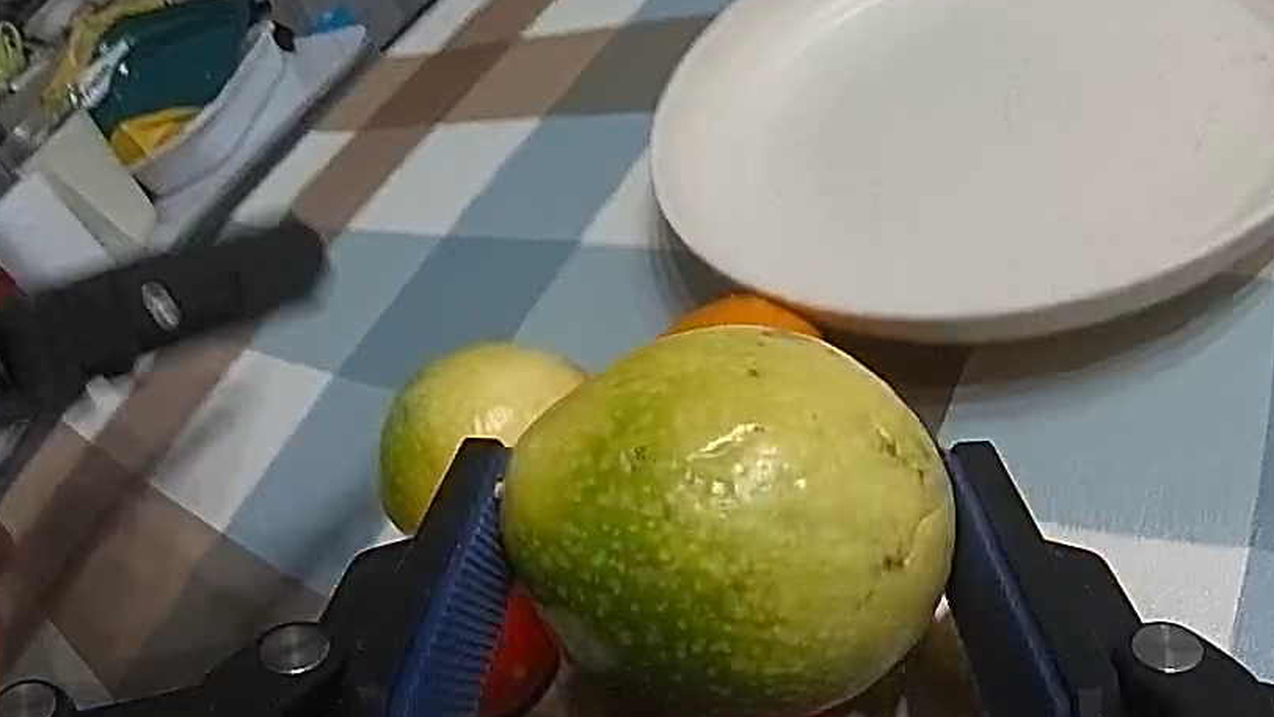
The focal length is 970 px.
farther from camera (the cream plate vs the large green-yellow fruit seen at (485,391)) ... The cream plate
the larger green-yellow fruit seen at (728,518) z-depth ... 0.092 m
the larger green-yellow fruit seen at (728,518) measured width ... 0.047 m
